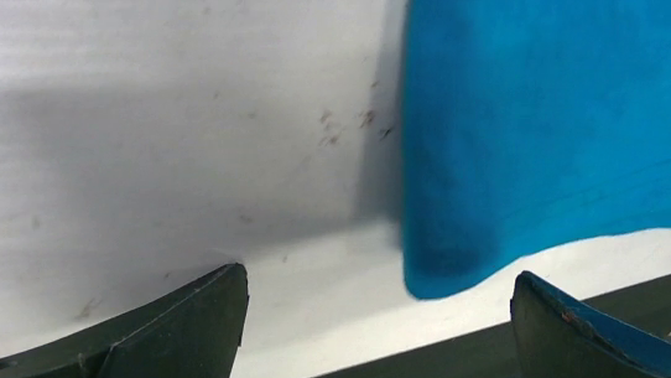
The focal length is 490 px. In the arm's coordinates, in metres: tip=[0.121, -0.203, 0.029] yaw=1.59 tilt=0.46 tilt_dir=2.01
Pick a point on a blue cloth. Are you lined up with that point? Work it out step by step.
Blue cloth: pixel (598, 78)
Where the gripper would land: (355, 240)
Offset right in the picture ≈ 0.080 m
Offset up in the picture ≈ 0.046 m
Picture right, in the arm's axes = (cos(yaw), sin(yaw)) = (cos(1.59), sin(1.59)) = (-0.019, 1.000)
Picture up, in the arm's axes = (-sin(yaw), cos(yaw)) = (-1.000, -0.019)
Move = offset right · picture right + offset up · picture up = 0.080 · (-0.019, 1.000) + 0.046 · (-1.000, -0.019) = (-0.048, 0.079) m
Goal = tip + move = (0.121, -0.203) + (-0.048, 0.079) = (0.073, -0.124) m
Length of the move = √((-0.048)² + 0.079²) = 0.092 m
Lined up (within 0.02 m)? 0.092 ≥ 0.02, so no
